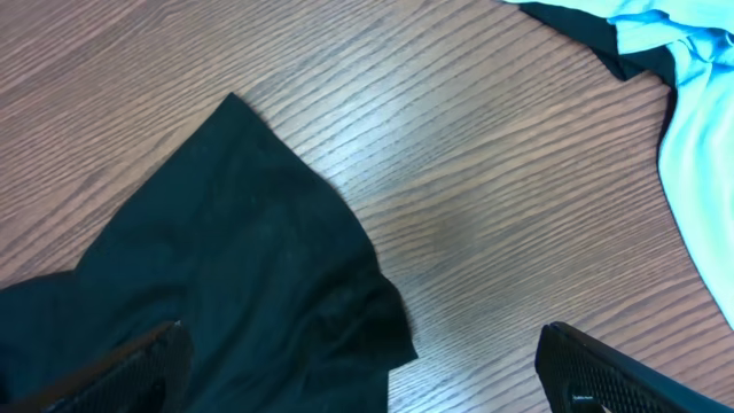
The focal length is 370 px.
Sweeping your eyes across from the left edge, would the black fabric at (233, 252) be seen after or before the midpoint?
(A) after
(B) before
B
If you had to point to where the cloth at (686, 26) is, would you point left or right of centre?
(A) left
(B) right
B
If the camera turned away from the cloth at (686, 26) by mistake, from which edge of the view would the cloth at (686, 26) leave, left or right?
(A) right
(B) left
A
